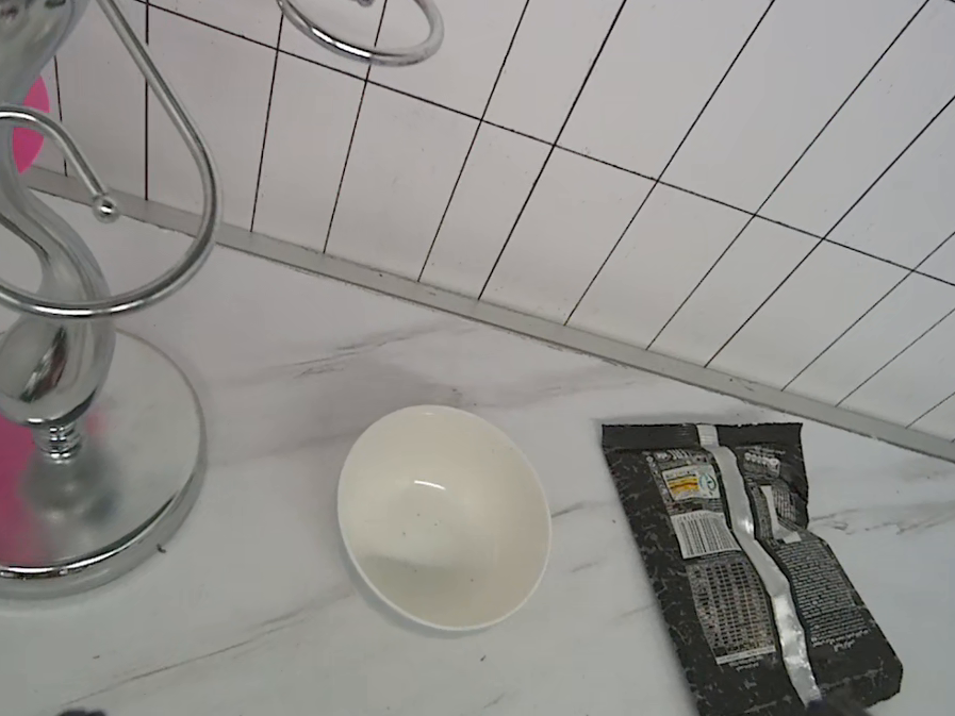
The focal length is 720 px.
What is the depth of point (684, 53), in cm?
42.7
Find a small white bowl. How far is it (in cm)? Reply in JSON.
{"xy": [440, 492], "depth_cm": 42.5}
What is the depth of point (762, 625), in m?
0.454
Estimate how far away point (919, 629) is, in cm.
51.1
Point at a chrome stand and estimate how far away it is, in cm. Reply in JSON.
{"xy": [50, 438], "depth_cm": 35.7}
